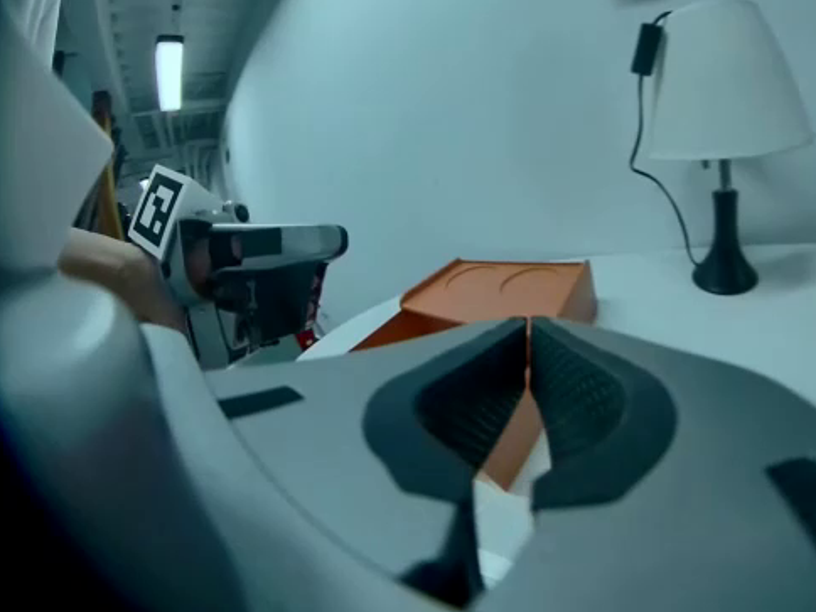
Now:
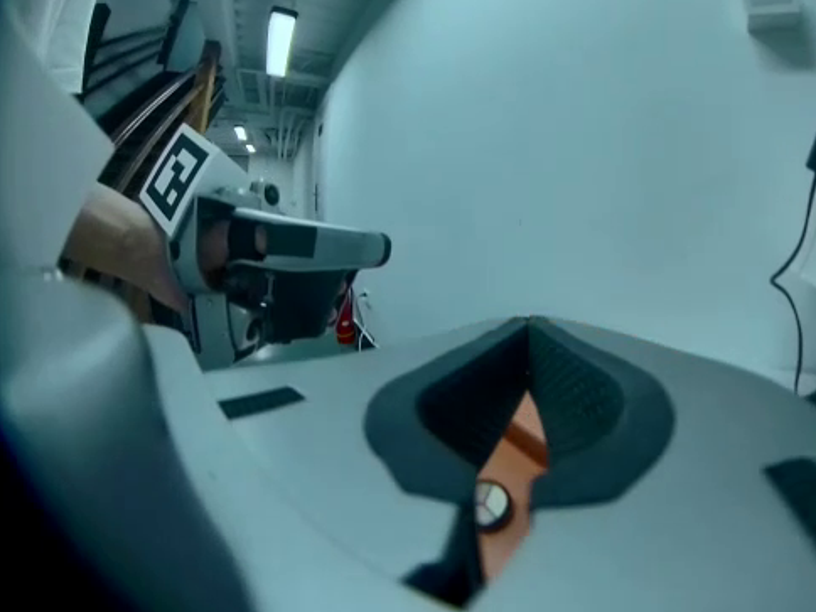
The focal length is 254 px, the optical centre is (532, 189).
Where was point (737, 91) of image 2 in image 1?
[593, 31]
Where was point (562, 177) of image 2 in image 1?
[463, 134]
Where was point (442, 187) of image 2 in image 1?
[362, 174]
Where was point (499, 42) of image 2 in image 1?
[387, 24]
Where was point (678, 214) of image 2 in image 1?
[562, 142]
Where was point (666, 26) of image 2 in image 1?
out of view
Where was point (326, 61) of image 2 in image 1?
[219, 80]
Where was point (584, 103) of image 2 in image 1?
[469, 65]
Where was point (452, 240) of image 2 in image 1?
[383, 220]
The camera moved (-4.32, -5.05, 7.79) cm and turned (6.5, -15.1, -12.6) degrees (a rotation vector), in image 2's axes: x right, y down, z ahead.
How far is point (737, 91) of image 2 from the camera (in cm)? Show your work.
Match in image 1: (593, 31)
Lens distortion: too large to triangulate
Estimated depth ≈ 32.3 cm
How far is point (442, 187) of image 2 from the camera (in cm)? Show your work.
Match in image 1: (362, 174)
Lens distortion: too large to triangulate
Estimated depth ≈ 78.4 cm
